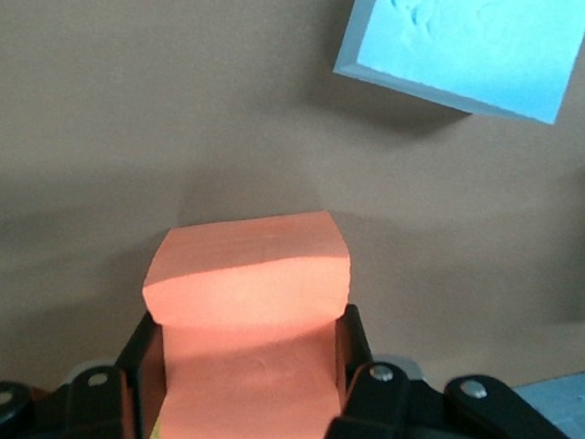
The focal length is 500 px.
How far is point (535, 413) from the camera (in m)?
0.10
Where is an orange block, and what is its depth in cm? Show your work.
Pixel: (246, 298)
Edge pixels: (165, 333), (334, 333)
Apparent size = 334 - 165 = 169 px
Actual size ≈ 4.8 cm
Depth = focal length × actual size / apparent size = 500 × 4.8 / 169 = 14.2 cm
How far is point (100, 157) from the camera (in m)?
0.20
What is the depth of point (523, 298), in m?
0.21
